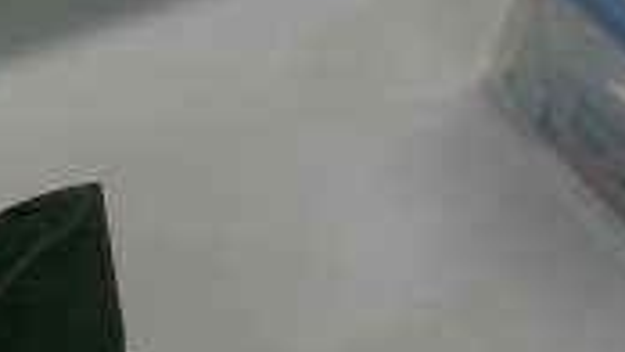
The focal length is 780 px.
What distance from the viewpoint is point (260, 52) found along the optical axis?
0.200 metres

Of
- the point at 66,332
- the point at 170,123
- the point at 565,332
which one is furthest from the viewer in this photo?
the point at 170,123

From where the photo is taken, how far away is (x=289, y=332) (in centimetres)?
15.5

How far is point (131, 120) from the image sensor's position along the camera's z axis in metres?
0.183

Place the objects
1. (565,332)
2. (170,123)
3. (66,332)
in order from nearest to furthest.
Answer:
1. (66,332)
2. (565,332)
3. (170,123)

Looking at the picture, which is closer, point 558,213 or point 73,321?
point 73,321

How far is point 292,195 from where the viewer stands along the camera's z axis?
0.175 meters

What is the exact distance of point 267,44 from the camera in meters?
0.202

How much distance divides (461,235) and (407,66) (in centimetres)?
5.1

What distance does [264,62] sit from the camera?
198mm

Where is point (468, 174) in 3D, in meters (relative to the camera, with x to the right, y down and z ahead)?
(0.037, 0.000, 0.184)

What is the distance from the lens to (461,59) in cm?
20.6

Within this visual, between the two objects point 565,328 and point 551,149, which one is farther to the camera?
point 551,149

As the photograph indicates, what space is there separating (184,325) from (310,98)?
0.067 meters

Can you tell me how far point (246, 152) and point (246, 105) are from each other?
1.4cm

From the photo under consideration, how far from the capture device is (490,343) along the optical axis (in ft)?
0.517

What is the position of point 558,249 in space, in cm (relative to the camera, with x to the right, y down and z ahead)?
(5.6, 1.7, 17.3)

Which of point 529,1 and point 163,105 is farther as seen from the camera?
point 163,105

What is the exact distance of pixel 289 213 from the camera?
0.172m

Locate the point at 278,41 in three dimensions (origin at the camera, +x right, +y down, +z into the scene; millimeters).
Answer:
(-8, -34, 203)

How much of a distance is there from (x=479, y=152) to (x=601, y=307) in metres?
0.047

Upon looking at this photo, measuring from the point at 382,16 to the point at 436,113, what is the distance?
35 mm

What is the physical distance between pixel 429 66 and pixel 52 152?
94mm
